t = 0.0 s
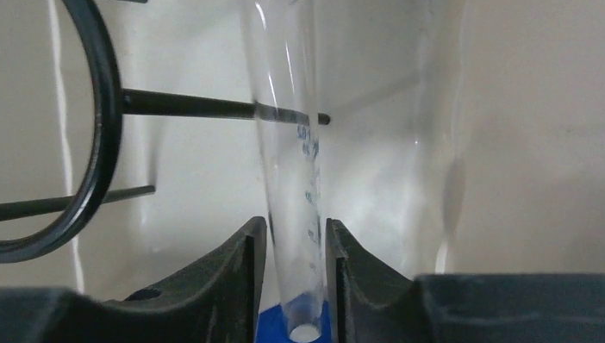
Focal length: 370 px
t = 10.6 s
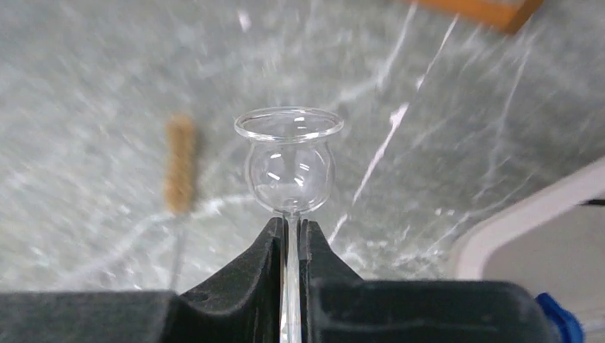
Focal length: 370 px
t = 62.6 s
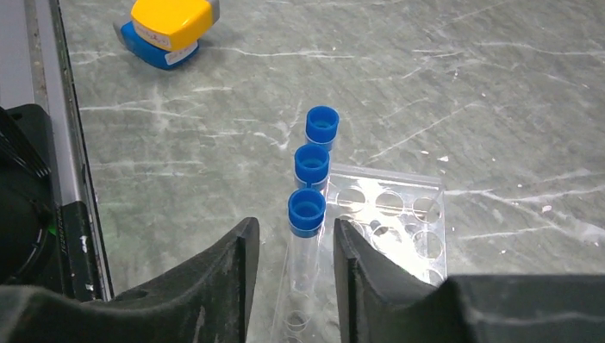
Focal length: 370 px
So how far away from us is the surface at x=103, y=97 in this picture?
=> 26.8 centimeters.
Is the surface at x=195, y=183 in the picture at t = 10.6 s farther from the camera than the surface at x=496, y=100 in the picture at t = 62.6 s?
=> Yes.
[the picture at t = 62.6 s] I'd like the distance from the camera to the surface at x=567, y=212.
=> 22.3 centimeters.
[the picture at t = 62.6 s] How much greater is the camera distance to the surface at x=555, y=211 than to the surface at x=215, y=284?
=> 12.9 centimeters.
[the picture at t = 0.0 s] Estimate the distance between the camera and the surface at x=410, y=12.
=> 17.7 centimeters.
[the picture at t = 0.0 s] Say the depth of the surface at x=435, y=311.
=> 3.7 centimeters.
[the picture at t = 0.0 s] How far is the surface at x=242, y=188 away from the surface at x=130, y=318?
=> 16.9 centimeters.
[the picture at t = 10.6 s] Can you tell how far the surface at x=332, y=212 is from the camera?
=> 34.0 centimeters.
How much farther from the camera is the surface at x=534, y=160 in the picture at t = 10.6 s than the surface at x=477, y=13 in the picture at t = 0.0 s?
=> 14.3 centimeters.
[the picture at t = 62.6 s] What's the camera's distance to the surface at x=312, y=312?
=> 18.8 centimeters.
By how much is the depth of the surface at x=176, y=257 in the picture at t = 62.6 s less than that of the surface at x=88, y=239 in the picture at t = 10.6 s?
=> 17.5 centimeters.
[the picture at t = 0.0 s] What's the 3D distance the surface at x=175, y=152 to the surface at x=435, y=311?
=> 20.2 centimeters.
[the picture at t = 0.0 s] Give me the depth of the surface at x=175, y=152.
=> 21.7 centimeters.
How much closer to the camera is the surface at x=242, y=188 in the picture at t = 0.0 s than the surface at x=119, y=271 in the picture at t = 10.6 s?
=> 15.8 centimeters.
